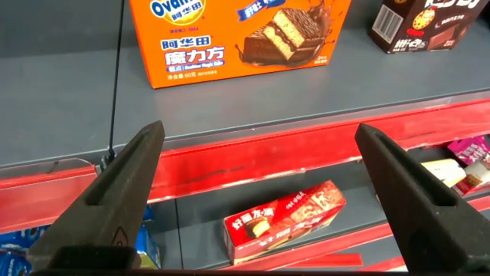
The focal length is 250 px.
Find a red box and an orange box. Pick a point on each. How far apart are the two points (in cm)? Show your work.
Red box: at (287, 218), depth ~ 47.1 cm
Orange box: at (237, 38), depth ~ 21.2 cm
Gap in the image plane ~ 25.3 cm
Depth gap = 47.1 - 21.2 = 25.9 cm
Total distance = sqrt(gap in the image plane**2 + depth gap**2) = sqrt(25.3**2 + 25.9**2) = 36.2 cm
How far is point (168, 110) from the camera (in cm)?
21.3
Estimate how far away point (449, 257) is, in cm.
6.6
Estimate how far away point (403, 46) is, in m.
0.28
